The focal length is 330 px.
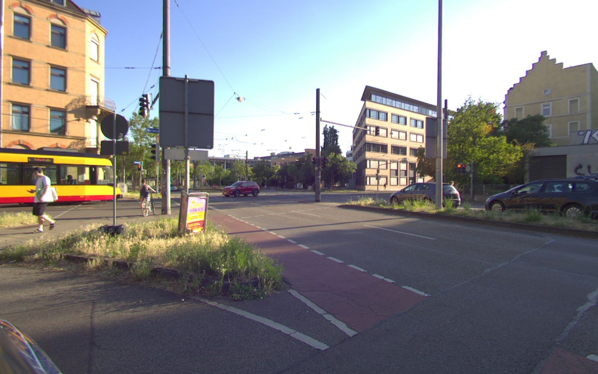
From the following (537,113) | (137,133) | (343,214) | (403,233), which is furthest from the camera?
(537,113)

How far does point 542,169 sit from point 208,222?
41113 millimetres

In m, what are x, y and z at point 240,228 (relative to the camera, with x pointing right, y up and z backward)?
(-1.85, -1.27, -10.43)

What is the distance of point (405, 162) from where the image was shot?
65284mm

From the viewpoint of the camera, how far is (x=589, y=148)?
101ft

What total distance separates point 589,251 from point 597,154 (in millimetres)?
32086

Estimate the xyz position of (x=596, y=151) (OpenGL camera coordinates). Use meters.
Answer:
(26.73, 3.05, -30.29)

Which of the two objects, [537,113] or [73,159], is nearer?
[73,159]

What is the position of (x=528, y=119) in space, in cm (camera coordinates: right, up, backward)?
(3222, 927, -4706)

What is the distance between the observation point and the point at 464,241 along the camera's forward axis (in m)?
7.64

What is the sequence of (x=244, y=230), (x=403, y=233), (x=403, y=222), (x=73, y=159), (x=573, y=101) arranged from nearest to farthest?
(x=403, y=233) → (x=244, y=230) → (x=403, y=222) → (x=73, y=159) → (x=573, y=101)

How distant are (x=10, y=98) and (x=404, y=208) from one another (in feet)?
94.3

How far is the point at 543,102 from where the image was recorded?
5596cm

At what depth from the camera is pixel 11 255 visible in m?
6.02

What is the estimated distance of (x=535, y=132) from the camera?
152 ft

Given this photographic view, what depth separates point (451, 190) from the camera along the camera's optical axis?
16702 millimetres

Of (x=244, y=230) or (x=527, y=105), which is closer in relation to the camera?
(x=244, y=230)

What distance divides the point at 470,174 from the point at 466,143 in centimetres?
338

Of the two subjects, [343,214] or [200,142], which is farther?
[343,214]

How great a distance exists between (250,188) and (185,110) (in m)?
28.7

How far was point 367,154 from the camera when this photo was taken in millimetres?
70439

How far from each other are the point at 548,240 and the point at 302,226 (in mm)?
6261

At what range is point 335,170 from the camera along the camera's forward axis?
67404mm
